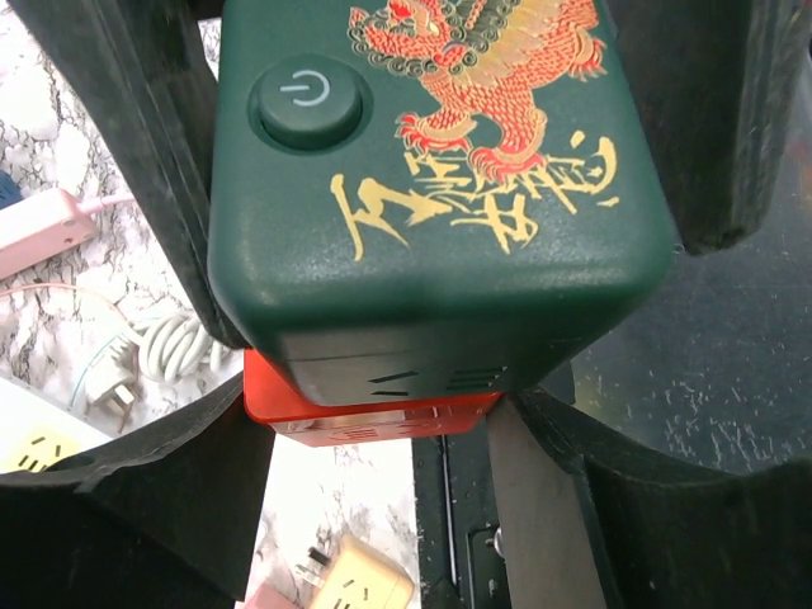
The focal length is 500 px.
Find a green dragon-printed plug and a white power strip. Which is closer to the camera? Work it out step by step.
Green dragon-printed plug: at (440, 216), depth ≈ 5.6 cm
White power strip: at (41, 434), depth ≈ 32.3 cm
Comparison: 5.6 < 32.3
Closer to the camera: green dragon-printed plug
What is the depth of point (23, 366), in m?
0.387
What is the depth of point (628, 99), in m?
0.063
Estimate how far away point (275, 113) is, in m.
0.057
